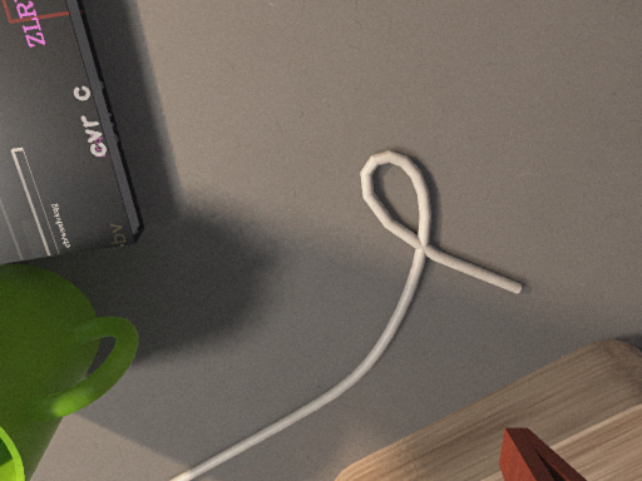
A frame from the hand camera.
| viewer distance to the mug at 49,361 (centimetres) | 26.2 |
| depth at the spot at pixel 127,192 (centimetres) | 28.6 |
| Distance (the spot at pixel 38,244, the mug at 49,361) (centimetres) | 5.5 |
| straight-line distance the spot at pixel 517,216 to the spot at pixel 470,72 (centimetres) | 7.9 |
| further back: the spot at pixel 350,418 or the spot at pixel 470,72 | spot at pixel 350,418 |
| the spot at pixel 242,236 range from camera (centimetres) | 30.4 |
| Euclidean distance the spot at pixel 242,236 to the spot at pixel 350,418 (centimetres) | 13.3 |
